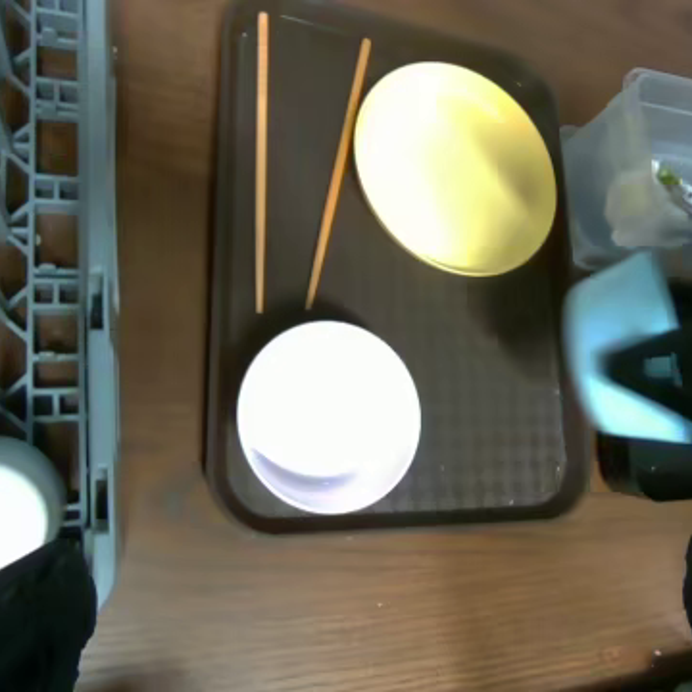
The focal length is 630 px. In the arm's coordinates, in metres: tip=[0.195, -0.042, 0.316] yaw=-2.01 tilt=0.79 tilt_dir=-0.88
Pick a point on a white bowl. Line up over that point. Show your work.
White bowl: pixel (329, 410)
Going straight down, the gripper lands at: (167, 514)
Gap right in the picture ≈ 0.100 m
Gap up in the picture ≈ 0.071 m
Picture right, in the arm's axes = (cos(yaw), sin(yaw)) = (cos(-2.01), sin(-2.01)) = (-0.425, -0.905)
Picture up, in the arm's axes = (-sin(yaw), cos(yaw)) = (0.905, -0.425)
Move = gap right × picture right + gap up × picture up = 0.100 × (-0.425, -0.905) + 0.071 × (0.905, -0.425) = (0.022, -0.121) m
Goal = tip + move = (0.195, -0.042) + (0.022, -0.121) = (0.217, -0.163) m
Length of the move = √(0.022² + (-0.121)²) = 0.123 m
Already lined up (within 0.02 m)? 0.123 ≥ 0.02, so no
